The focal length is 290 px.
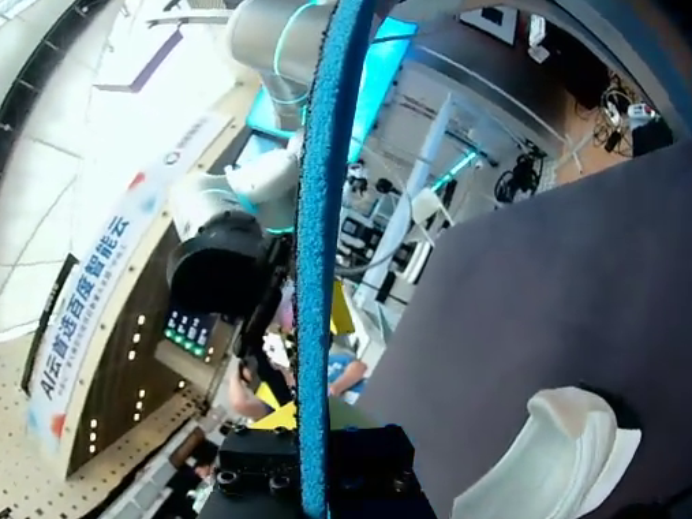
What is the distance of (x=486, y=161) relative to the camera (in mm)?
2795

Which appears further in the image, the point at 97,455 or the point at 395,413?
the point at 97,455

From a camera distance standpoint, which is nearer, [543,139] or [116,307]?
[543,139]

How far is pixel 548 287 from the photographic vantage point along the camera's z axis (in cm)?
34.4

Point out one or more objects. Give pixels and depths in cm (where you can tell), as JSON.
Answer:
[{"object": "insole", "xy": [321, 267], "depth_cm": 5.4}, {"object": "shoe", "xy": [546, 480]}]

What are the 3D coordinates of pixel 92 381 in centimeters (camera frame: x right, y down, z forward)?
(-532.2, 245.9, 390.2)

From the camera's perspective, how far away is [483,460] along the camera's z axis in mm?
275

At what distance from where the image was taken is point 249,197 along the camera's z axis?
1.237 ft

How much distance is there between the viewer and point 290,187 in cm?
39.0

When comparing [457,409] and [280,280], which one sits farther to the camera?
[457,409]

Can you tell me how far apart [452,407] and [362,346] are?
2236mm

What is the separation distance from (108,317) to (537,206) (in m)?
7.236

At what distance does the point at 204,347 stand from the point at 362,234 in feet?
16.572

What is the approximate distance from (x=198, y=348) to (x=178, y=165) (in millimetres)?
4512

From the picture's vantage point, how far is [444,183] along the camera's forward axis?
160.80 inches

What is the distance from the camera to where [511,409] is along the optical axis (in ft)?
0.967

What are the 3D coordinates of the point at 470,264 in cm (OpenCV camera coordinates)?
(30.1, 0.6, 65.5)

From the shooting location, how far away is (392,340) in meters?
0.961
